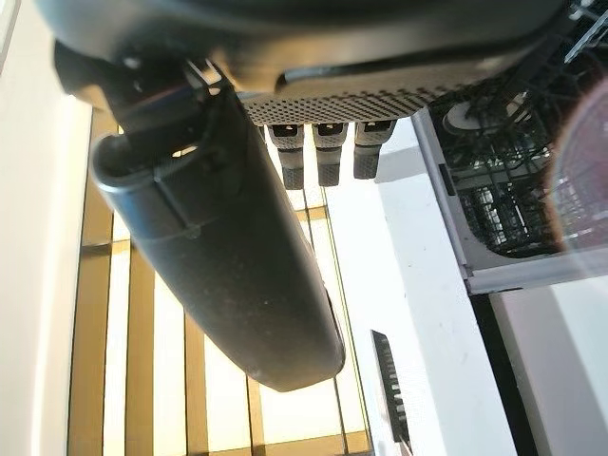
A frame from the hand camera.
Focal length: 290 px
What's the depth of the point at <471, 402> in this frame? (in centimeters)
The point at <471, 402> sits about 16.7 cm away.
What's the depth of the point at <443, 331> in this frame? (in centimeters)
The point at <443, 331> sits about 18.3 cm away.
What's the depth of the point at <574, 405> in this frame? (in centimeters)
The point at <574, 405> sits about 18.3 cm away.
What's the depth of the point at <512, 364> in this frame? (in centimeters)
The point at <512, 364> sits about 19.7 cm away.
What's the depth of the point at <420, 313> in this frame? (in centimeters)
The point at <420, 313> sits about 18.9 cm away.
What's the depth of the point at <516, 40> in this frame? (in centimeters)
The point at <516, 40> sits about 4.5 cm away.
